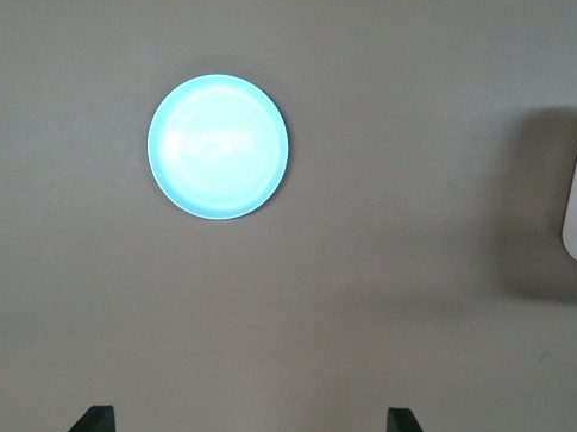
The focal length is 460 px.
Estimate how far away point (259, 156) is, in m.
0.612
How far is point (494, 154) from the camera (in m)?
0.607
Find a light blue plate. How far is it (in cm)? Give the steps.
Position in the image: (217, 142)
Edge pixels: (217, 75), (217, 218)
Apparent span = 218 - 75 = 143 px
Actual span ≈ 18.4 cm
Distance from the camera = focal length * actual span / apparent span = 460 * 18.4 / 143 = 59.2 cm
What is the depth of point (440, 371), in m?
0.666
